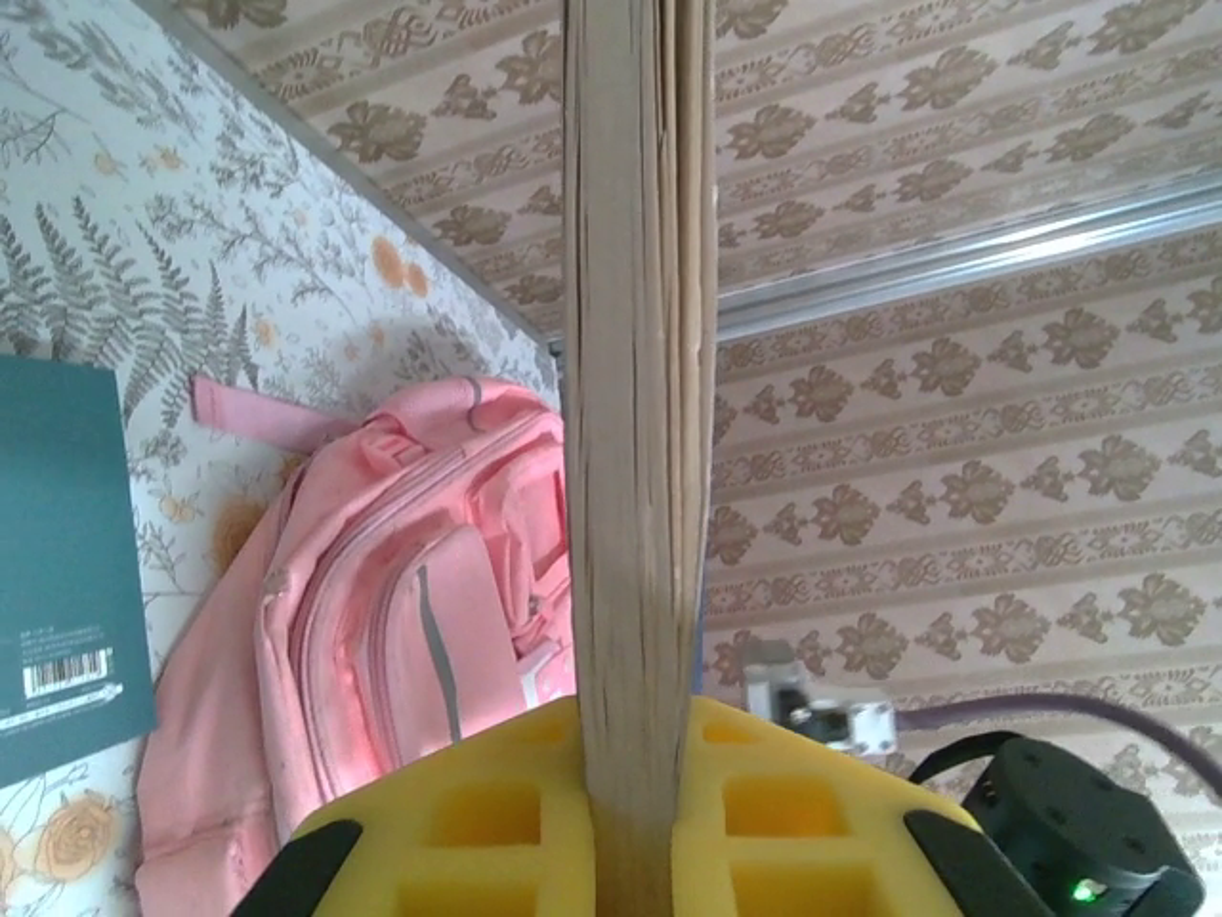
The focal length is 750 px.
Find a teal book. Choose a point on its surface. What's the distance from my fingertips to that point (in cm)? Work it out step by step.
Where the fingertips would meet: pixel (631, 732), depth ~ 9.4 cm
Teal book: pixel (73, 644), depth ~ 27.1 cm
Ahead = object depth - fingertip depth = 27.1 - 9.4 = 17.7 cm
Right of the fingertips ~ -20.3 cm
Down from the fingertips ~ 3.4 cm
Straight-line distance = sqrt(ahead**2 + right**2 + down**2) = sqrt(17.7**2 + (-20.3)**2 + 3.4**2) = 27.1 cm
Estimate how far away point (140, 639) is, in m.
0.298
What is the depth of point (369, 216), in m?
0.551
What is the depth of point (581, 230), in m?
0.061
